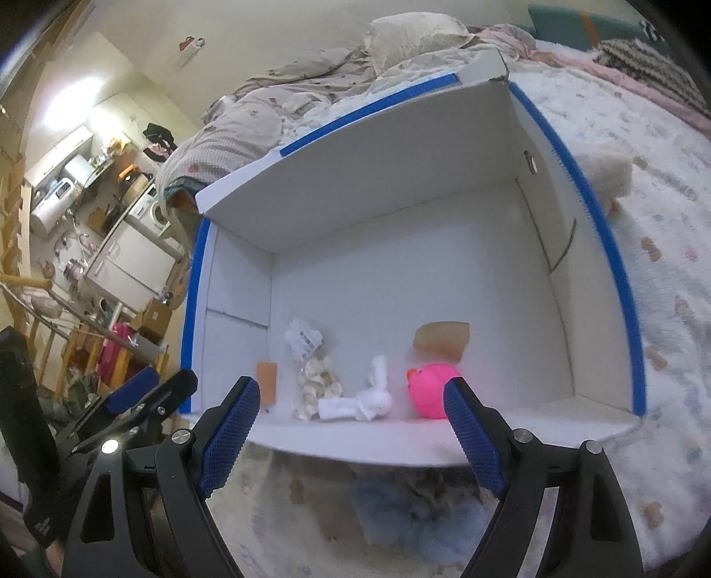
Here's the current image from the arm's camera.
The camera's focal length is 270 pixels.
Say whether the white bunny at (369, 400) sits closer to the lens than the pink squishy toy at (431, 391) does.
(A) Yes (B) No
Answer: B
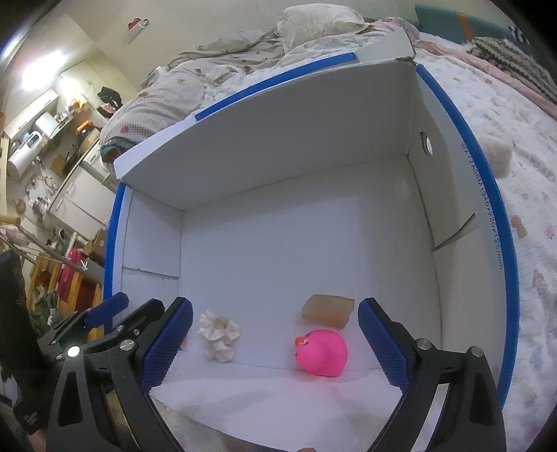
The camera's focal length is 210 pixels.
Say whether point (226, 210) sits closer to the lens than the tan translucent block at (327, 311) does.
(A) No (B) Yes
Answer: A
